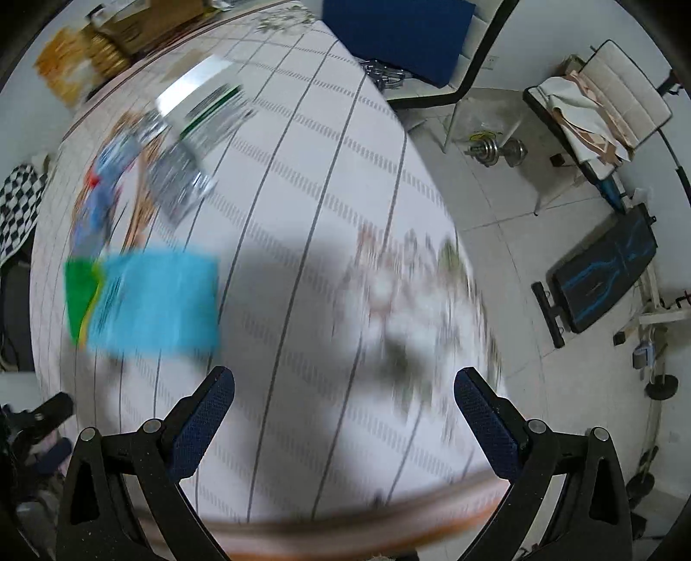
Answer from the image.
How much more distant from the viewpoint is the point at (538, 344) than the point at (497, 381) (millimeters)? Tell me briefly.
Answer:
by 695 millimeters
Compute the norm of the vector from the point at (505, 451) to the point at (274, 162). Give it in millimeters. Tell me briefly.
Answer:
I get 255 millimeters.
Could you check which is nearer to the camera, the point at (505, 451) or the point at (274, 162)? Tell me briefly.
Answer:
It's the point at (505, 451).
